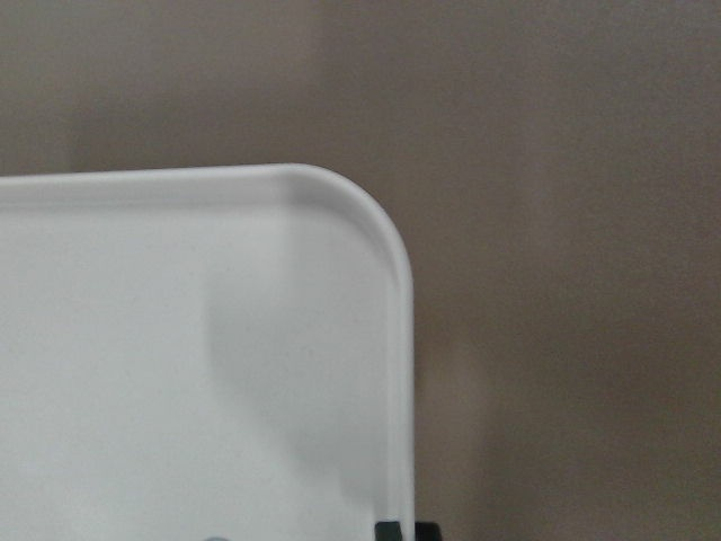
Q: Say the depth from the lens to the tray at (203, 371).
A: Close to 8.1in.
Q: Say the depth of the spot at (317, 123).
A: Close to 9.0in.
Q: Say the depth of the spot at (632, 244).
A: Close to 7.3in.
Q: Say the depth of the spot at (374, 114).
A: Close to 8.6in.
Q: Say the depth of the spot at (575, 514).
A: Close to 8.0in.
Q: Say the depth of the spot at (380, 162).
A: Close to 8.6in.
